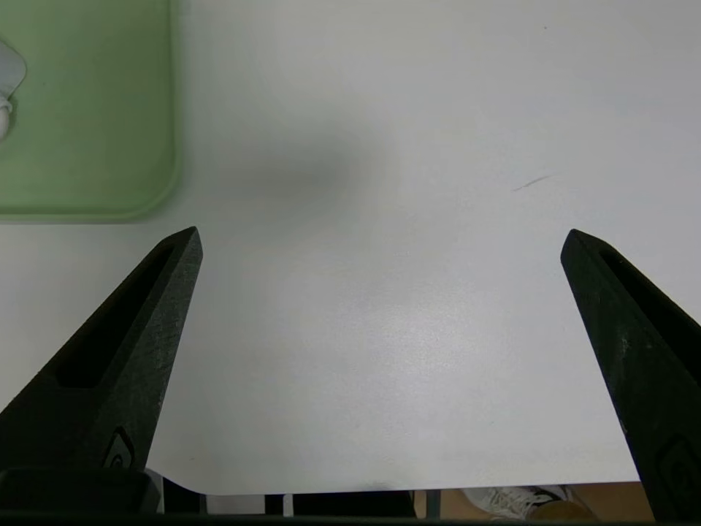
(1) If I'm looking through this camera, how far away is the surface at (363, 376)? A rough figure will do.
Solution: Approx. 28 cm
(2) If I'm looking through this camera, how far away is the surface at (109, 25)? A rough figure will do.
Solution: Approx. 25 cm
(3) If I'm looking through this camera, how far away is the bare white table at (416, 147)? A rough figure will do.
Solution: Approx. 27 cm
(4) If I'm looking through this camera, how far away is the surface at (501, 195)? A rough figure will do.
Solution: Approx. 28 cm
